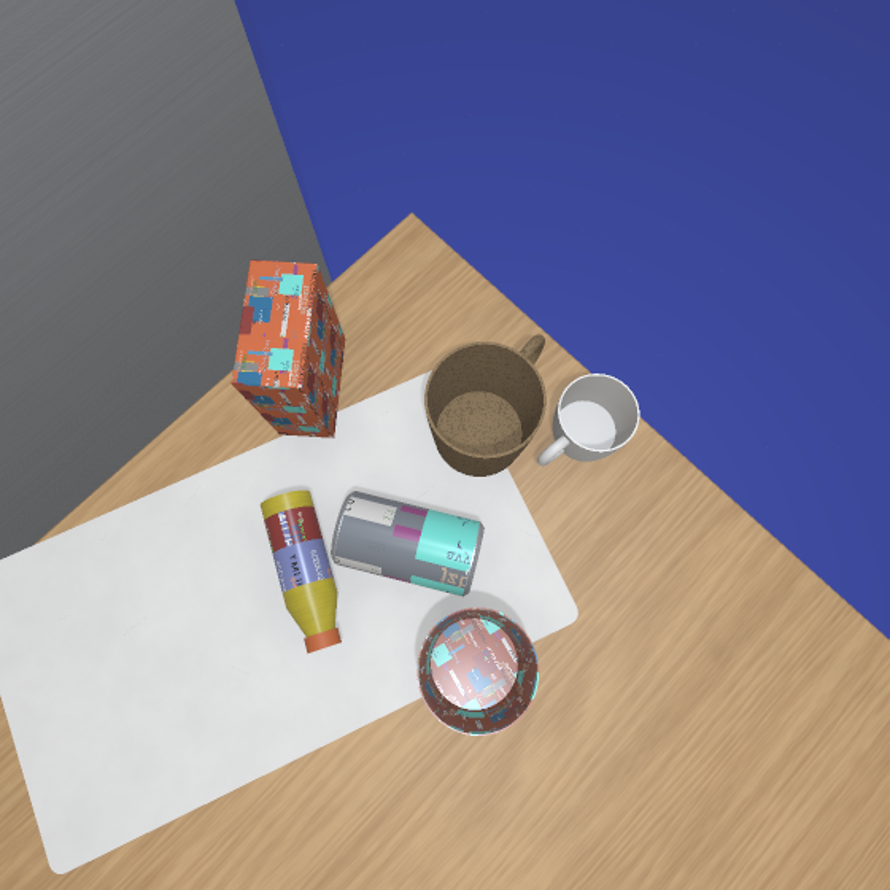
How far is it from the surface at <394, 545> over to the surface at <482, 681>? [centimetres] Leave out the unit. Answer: 14.6
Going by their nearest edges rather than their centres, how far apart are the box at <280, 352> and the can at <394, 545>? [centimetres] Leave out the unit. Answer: 6.3
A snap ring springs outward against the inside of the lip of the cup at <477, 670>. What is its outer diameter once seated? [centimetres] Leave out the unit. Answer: 9.2
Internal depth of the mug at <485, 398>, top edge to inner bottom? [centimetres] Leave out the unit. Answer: 10.4
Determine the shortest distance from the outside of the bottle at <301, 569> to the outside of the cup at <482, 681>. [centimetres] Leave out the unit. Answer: 7.3
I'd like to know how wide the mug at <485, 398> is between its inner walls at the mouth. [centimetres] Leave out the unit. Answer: 9.3
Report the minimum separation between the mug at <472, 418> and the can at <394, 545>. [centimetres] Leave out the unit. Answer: 4.2
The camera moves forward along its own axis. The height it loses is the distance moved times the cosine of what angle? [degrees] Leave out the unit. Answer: 14
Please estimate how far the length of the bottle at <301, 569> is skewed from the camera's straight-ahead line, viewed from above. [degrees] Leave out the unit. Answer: 17
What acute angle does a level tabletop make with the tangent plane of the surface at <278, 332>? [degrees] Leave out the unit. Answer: 0
